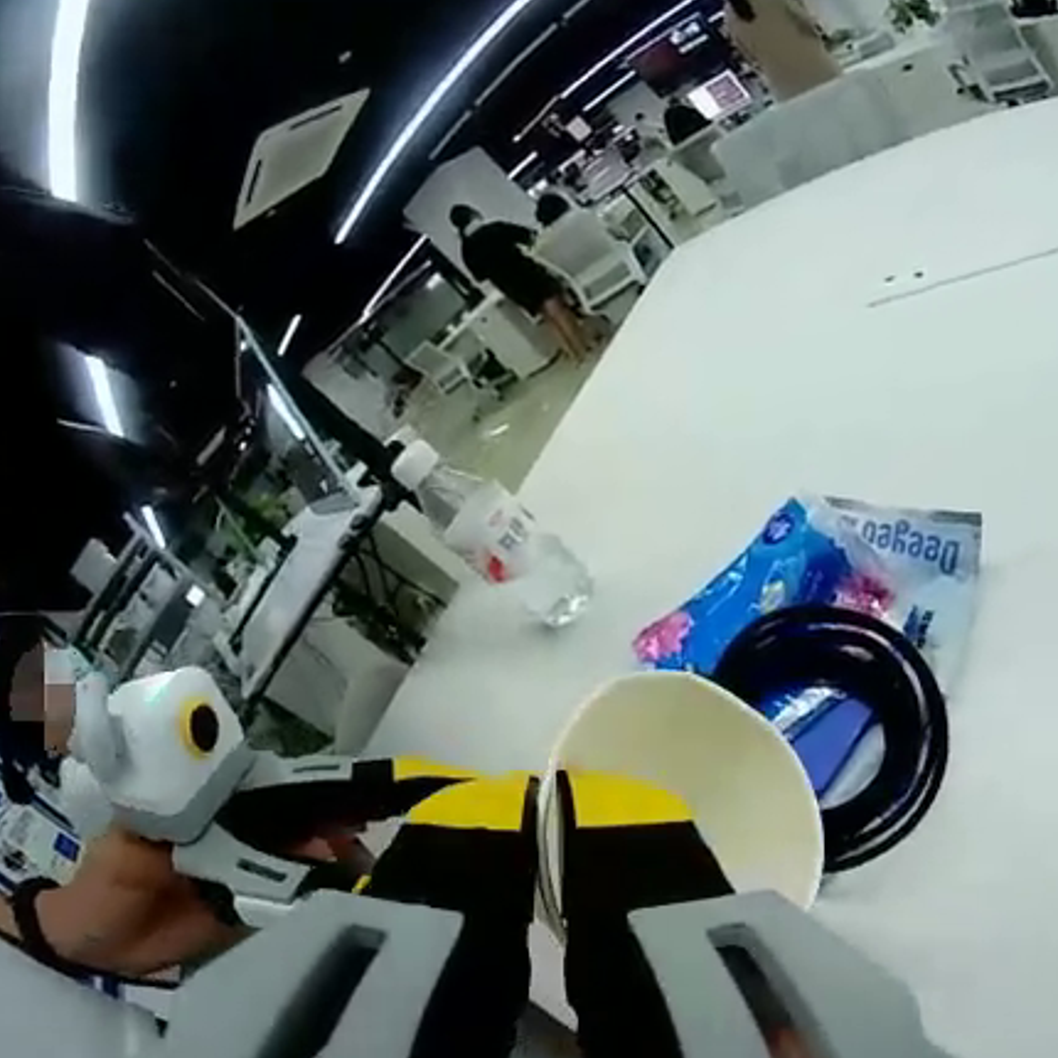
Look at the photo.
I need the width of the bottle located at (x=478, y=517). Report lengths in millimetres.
roughly 55mm

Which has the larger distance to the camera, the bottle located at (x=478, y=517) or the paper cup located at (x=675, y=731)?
the bottle

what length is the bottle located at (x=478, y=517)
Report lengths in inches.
roughly 6.9in

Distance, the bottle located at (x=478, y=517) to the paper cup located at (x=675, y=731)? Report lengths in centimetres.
roughly 25.0cm

